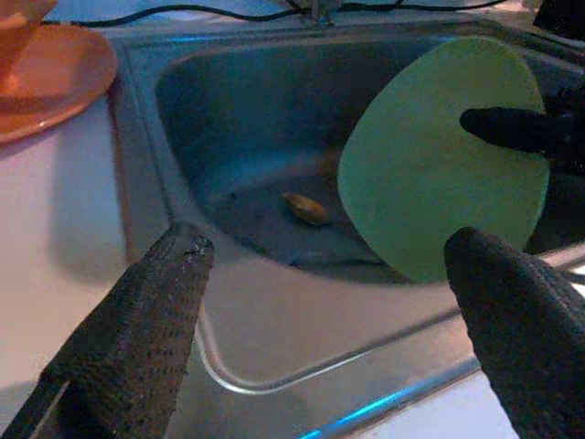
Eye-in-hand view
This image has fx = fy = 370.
Where along the depth axis is pixel column 326, row 391, counting from the camera (metres)? Format: JSON
Answer: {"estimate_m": 0.130}
Tell me if pixel column 459, row 277 is beyond 0.18 meters from the camera. Format: JSON
Answer: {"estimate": false}
Is pixel column 378, row 304 at less than 0.2 meters from the camera? Format: JSON
Answer: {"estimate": true}
Checking: how far is pixel column 515, row 102 from my camera right now (metres)? Format: JSON
Answer: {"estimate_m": 0.266}
How far does the camera sit from pixel column 81, row 244 (metres)? Format: JSON
Answer: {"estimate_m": 0.172}
Estimate depth: pixel column 524, row 118. [metres] Format: JSON
Answer: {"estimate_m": 0.253}
